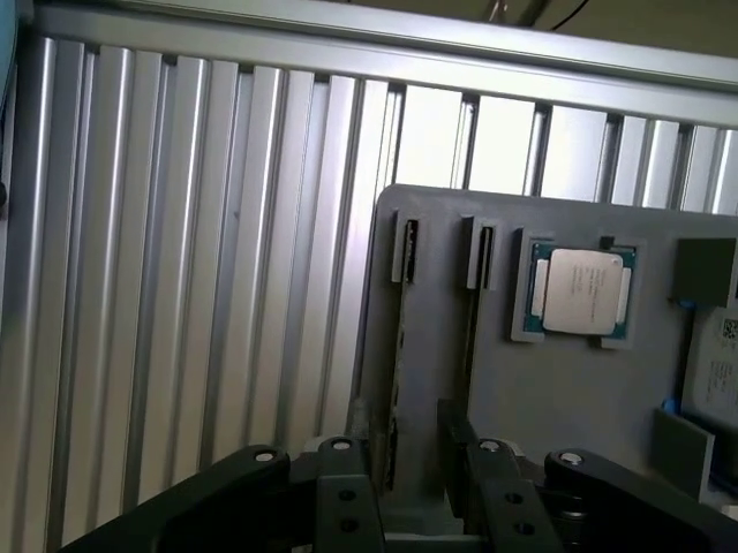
(1) Depth estimate for the silver-lidded processor at 582,290, please.
Solution: 228 mm
(2) How far from the silver-lidded processor at 582,290 is the ribbed metal table at 173,288?
Solution: 215 mm
(3) Say the depth of the edge-on ram at 397,347.
Solution: 221 mm
(4) Would you say the spot at 281,230 sits under 100 mm away from the camera? True or false?
Solution: false
(5) Measure the straight-line distance from the edge-on ram at 397,347 to the grey tray at 575,392.
Solution: 106 mm
